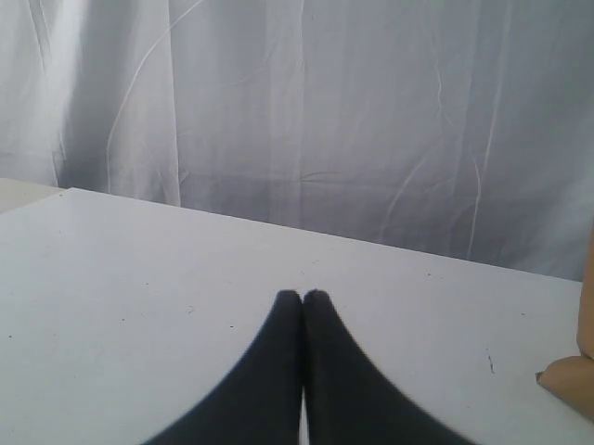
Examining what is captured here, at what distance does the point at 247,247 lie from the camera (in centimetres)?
68.2

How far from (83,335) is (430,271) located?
454 mm

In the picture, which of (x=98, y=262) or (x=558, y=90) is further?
(x=558, y=90)

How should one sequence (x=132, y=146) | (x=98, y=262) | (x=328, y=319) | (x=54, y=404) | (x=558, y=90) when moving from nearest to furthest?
(x=328, y=319) < (x=54, y=404) < (x=98, y=262) < (x=558, y=90) < (x=132, y=146)

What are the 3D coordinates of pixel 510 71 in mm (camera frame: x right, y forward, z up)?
(329, 708, 201)

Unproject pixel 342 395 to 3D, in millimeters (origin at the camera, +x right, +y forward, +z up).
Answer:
(7, 71, -30)

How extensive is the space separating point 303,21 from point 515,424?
62.3 centimetres

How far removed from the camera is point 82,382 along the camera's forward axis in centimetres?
40.4

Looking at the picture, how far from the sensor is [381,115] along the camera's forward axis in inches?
30.37

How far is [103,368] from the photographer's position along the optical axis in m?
0.422

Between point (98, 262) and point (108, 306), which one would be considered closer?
point (108, 306)

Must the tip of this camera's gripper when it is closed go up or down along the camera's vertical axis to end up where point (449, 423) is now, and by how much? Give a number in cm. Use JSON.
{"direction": "down", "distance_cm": 15.7}

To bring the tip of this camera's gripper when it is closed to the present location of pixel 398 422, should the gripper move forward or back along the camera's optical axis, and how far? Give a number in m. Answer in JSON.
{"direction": "back", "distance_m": 0.056}

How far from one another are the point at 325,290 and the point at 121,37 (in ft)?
1.947

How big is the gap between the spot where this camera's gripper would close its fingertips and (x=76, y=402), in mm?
348

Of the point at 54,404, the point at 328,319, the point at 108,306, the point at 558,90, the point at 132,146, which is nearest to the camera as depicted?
the point at 328,319

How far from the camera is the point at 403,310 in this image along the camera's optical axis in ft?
1.820

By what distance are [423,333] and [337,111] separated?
41.3 cm

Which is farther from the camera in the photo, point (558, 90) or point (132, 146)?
point (132, 146)

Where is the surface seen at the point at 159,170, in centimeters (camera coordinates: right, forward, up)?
(-27.0, 90.1, 6.3)

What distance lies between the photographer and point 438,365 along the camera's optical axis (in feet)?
1.519

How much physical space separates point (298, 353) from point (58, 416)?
36.7 cm

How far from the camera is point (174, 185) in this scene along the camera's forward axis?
2.969 feet

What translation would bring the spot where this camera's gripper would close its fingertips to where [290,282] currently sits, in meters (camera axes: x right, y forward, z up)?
(-0.010, 0.475, -0.073)

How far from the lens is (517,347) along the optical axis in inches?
19.87

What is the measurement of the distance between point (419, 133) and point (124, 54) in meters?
0.547

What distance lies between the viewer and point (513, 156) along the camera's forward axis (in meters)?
0.747
